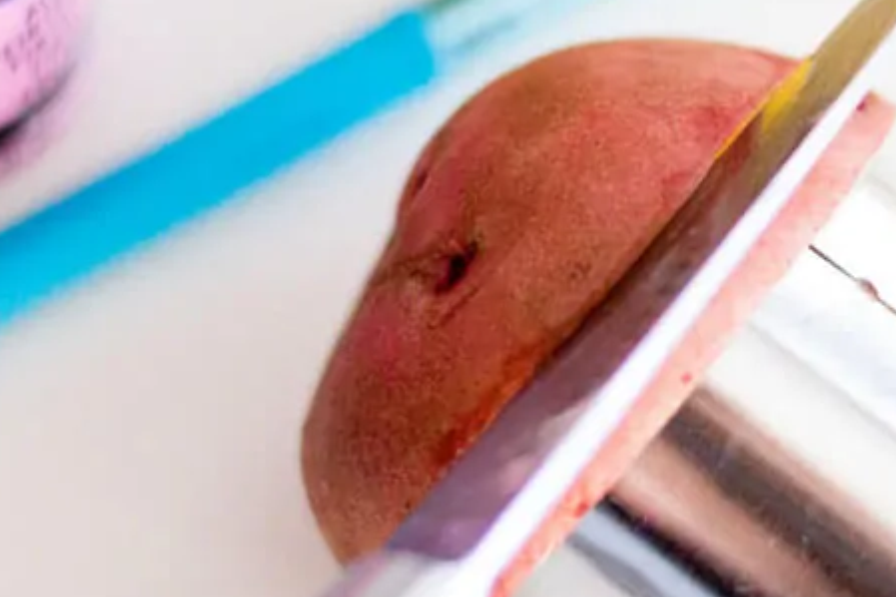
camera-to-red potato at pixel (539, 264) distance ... 24 centimeters.
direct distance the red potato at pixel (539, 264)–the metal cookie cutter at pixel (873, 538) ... 3 centimeters.
